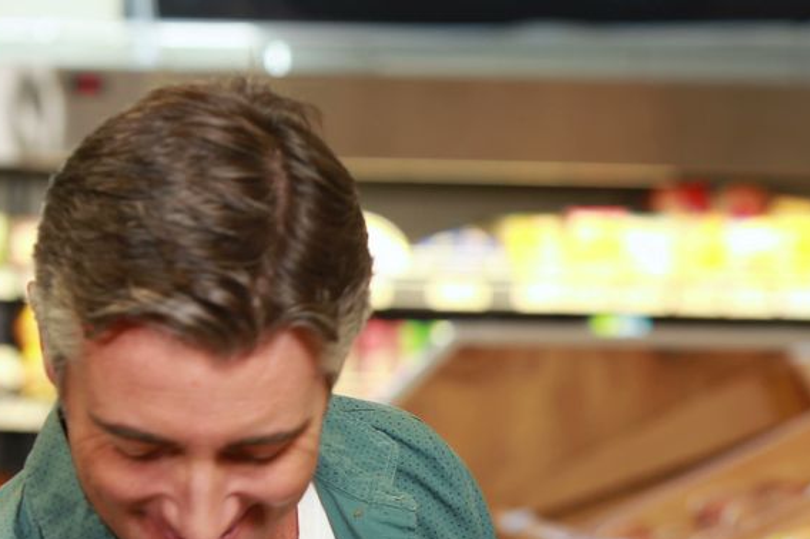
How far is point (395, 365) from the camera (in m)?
6.50
